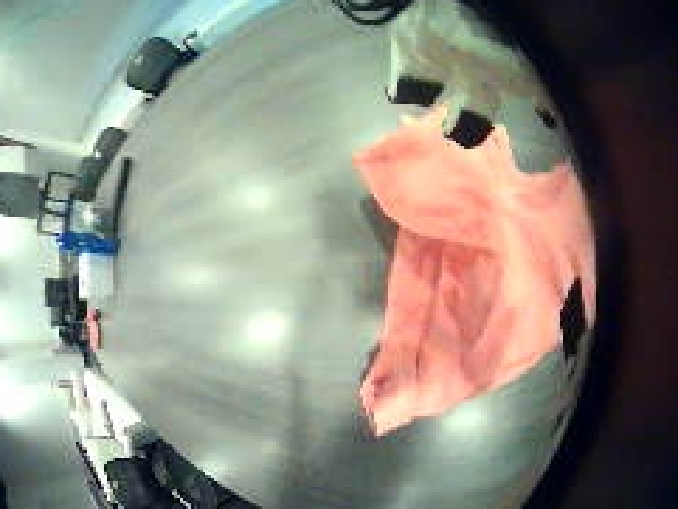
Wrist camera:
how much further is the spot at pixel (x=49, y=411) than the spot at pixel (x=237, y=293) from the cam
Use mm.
106 mm

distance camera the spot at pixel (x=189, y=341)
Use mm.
315 mm

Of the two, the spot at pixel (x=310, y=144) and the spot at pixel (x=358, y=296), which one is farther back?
the spot at pixel (x=310, y=144)

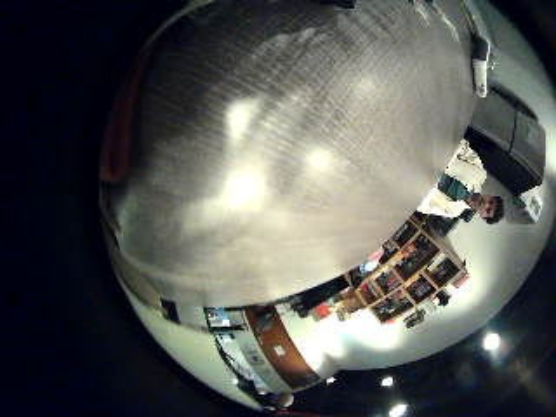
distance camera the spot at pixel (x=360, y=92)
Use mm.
69 mm

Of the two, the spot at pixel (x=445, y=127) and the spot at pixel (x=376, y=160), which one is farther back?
the spot at pixel (x=445, y=127)

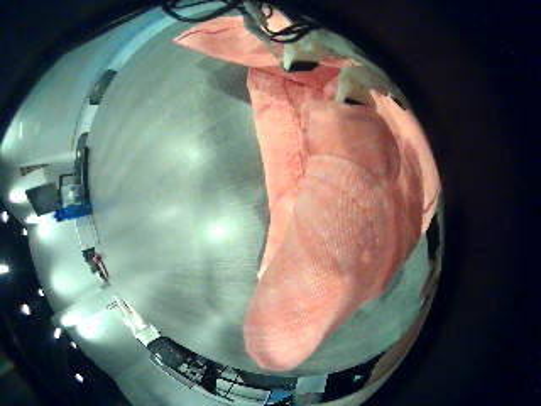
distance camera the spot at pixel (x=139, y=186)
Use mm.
181 mm

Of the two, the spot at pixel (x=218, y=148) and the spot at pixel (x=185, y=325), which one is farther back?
the spot at pixel (x=185, y=325)

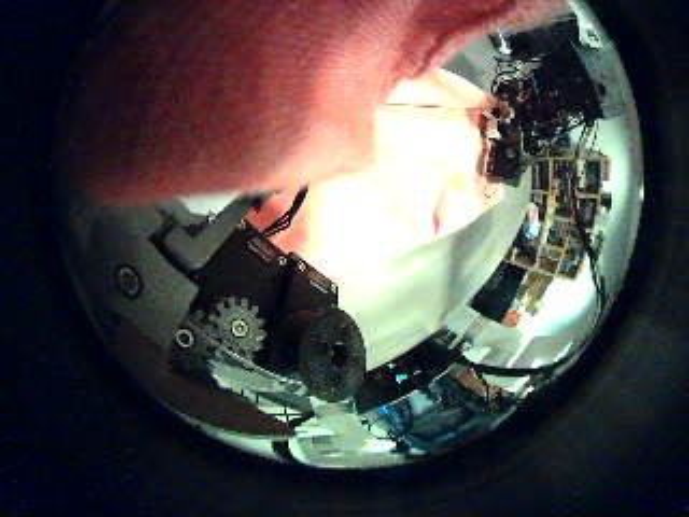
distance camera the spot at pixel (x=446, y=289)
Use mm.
242 mm

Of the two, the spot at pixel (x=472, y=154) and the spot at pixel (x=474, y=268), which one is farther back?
the spot at pixel (x=474, y=268)

